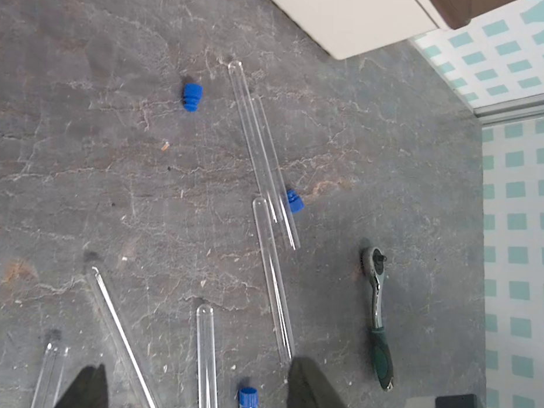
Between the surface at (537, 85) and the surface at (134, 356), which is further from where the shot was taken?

The surface at (537, 85)

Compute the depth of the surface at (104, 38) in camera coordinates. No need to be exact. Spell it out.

Twenty-seven centimetres

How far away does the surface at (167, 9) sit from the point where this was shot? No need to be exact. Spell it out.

Thirty-one centimetres

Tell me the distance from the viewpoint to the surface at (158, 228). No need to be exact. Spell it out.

Thirty centimetres

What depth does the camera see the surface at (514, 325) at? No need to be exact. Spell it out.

Eighty-two centimetres

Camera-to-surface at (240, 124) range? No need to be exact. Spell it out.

Thirty-seven centimetres

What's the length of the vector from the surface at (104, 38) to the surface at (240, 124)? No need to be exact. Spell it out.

Fifteen centimetres

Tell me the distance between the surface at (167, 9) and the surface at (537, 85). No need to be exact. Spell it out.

Seventy-eight centimetres

